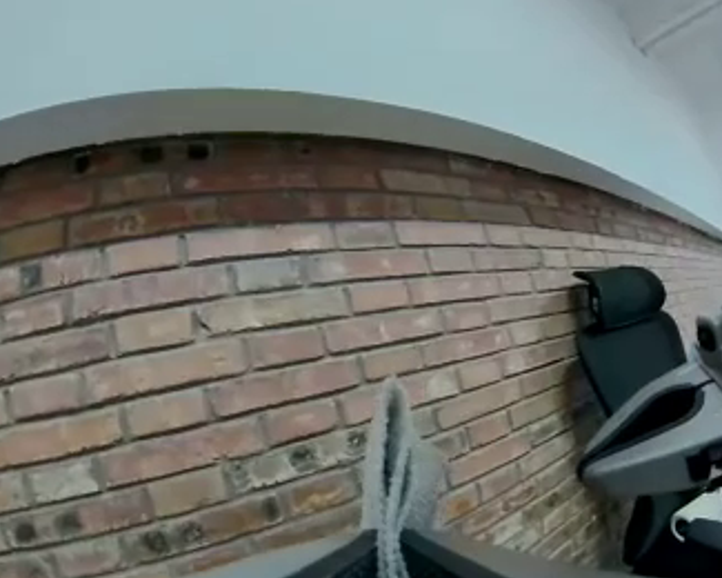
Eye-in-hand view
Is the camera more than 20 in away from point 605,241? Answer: yep
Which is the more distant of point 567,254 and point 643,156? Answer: point 643,156
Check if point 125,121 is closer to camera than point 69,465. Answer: nope
